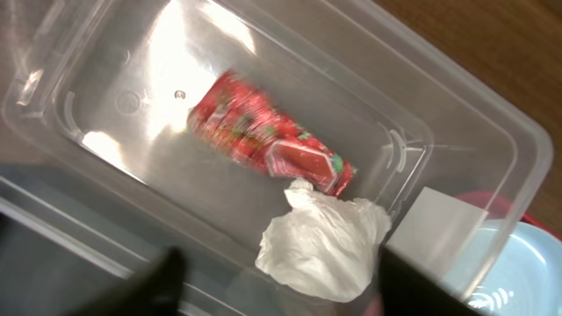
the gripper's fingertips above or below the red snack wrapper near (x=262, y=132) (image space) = below
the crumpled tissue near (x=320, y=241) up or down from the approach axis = down
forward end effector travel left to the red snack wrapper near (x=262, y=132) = 14.4 cm
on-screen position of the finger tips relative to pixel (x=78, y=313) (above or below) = above
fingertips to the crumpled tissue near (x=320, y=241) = 11.4 cm
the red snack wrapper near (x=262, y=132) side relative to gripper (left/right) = left
